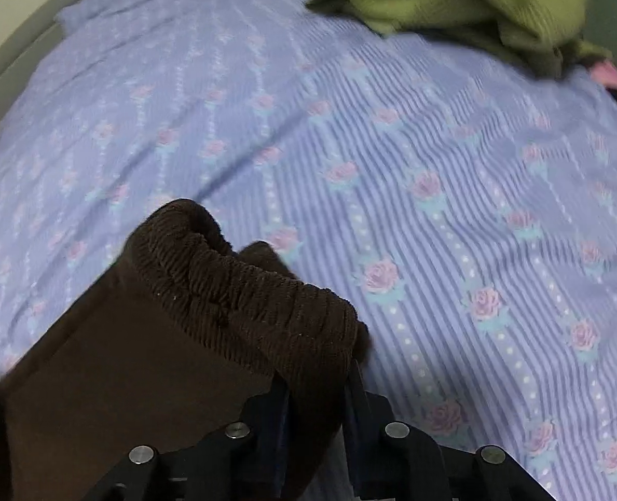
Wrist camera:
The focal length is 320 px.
Operator: At what distance from the camera does point <488, 442> appear, in mm? Leave out the unit.
Robot: 120
Operator: Do you have the pants in sight?
Robot: Yep
Operator: At which pixel can you see a ribbed elastic waistband, and how far away, in mm? It may not be in the frame, in which case answer none.
Robot: <250, 289>, 105 mm
